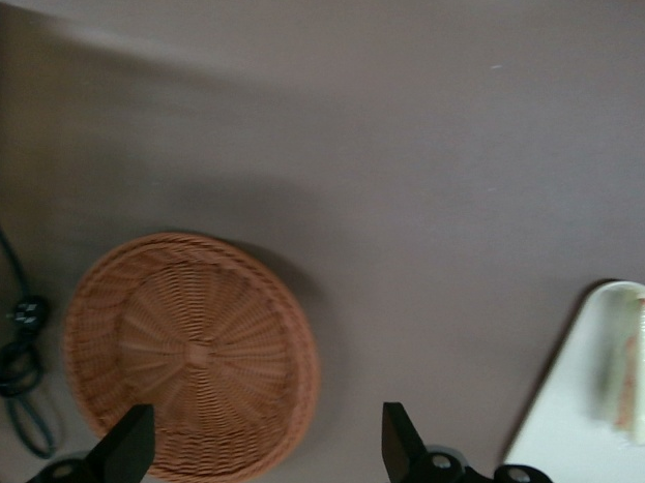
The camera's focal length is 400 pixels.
Tell me the distance between the camera and the brown table located at 404,150. I need it in inches. Just the number.
16.6
depth of the tray located at 569,408
I need it in inches. Just the number.
17.0
If I'm looking through this camera, how far away is the surface at 214,195 (inches)? Just the number.
18.0
Along the viewing direction, how far away is the surface at 284,359 (inches)? Just the number.
17.9
Does the gap between the lens and the surface at 344,192 exceed 9 in? Reply YES or NO.
YES.
How much distance separates the camera from the surface at 437,295 (inches)? Just the number.
17.3
How far into the scene is the surface at 361,345, counting from the camera (inches)? Just the number.
18.0
